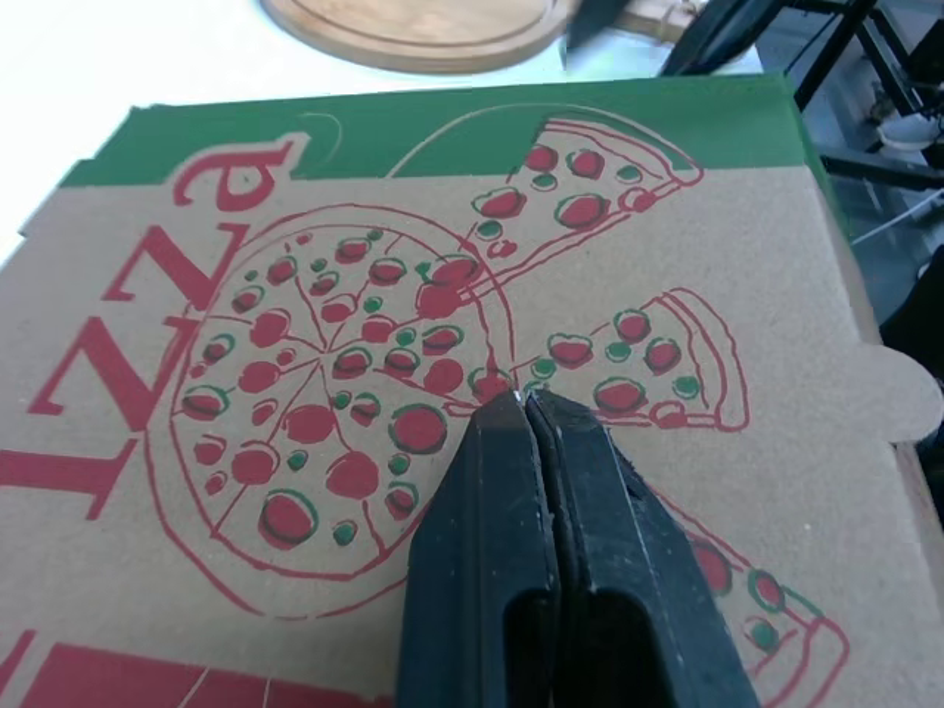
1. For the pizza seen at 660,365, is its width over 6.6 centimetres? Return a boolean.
False
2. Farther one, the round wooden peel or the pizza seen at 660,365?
The round wooden peel.
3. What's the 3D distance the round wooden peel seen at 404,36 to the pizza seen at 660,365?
27.5 centimetres.
